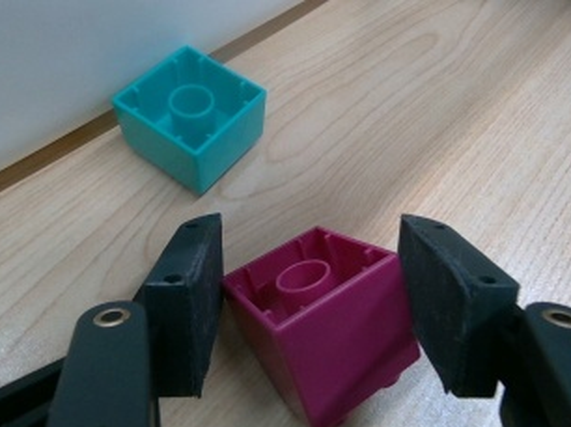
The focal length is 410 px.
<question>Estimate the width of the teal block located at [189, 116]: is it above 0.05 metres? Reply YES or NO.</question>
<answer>NO</answer>
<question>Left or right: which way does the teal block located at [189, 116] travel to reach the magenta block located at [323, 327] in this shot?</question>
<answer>right</answer>
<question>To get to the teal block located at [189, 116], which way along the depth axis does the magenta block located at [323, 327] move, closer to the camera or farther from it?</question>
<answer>farther</answer>
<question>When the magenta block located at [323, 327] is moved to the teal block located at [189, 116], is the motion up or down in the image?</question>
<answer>up</answer>
